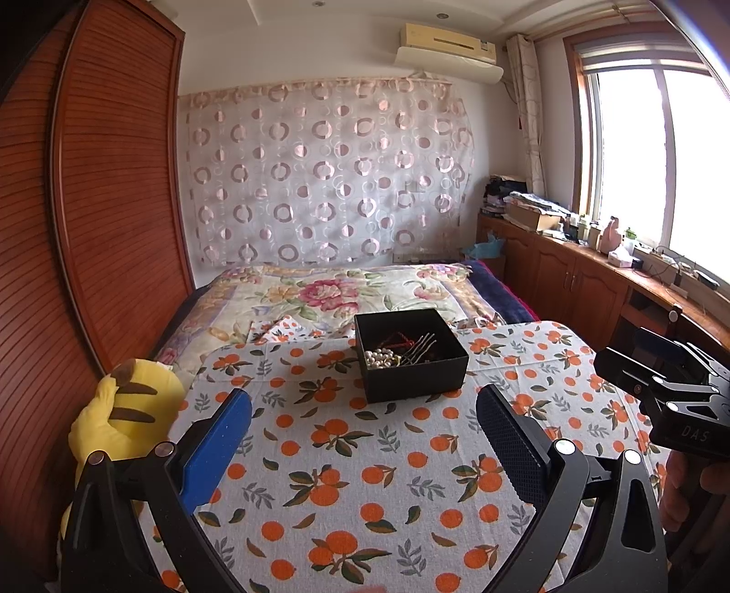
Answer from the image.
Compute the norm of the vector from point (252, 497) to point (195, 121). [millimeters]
2409
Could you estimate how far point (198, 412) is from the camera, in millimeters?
305
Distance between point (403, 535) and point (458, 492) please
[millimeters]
70
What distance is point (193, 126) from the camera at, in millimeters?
1518
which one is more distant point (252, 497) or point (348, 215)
point (348, 215)
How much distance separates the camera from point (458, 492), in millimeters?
220
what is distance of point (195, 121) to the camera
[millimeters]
1502
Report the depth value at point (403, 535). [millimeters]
186
